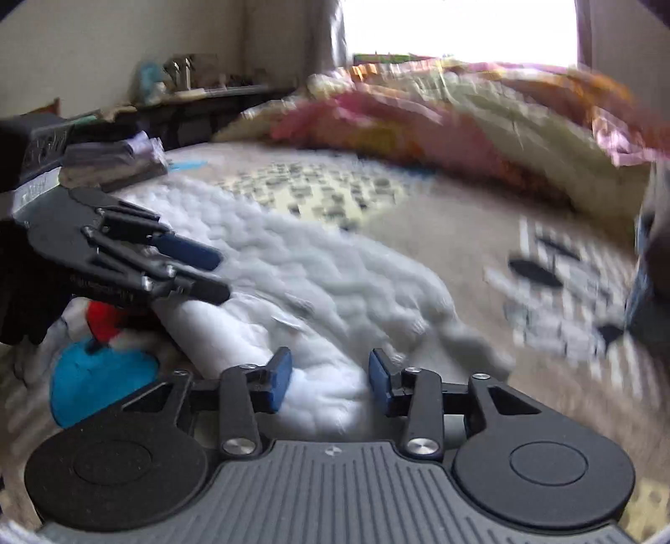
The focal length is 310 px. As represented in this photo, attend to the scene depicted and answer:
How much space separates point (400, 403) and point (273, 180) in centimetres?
45.7

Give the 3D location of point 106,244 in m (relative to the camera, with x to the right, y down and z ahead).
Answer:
(-0.143, -0.025, 0.159)

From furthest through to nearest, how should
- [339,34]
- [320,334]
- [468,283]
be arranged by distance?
1. [339,34]
2. [468,283]
3. [320,334]

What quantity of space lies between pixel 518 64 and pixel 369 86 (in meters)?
0.45

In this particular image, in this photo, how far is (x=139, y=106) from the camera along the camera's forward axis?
1187 millimetres

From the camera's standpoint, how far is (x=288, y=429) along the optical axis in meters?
0.11

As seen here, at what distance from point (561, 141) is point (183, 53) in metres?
2.12

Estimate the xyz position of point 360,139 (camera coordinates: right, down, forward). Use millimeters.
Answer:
(66, -333, 666)

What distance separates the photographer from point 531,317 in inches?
8.37

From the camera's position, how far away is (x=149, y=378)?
16.1cm

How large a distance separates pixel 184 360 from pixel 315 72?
5.817 ft

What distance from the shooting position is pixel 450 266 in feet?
0.89

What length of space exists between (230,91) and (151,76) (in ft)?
1.87

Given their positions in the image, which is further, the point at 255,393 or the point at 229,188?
the point at 229,188

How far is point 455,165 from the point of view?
1.809ft

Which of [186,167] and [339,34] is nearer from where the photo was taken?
[186,167]

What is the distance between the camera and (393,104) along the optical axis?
633 millimetres

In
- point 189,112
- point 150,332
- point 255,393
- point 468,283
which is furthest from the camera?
point 189,112

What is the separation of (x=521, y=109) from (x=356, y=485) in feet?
2.22

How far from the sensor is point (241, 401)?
7.4 centimetres

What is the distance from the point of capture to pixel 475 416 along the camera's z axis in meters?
0.07

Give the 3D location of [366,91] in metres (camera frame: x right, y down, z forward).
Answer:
(0.094, -0.515, 0.720)

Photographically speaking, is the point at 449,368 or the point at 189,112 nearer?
the point at 449,368
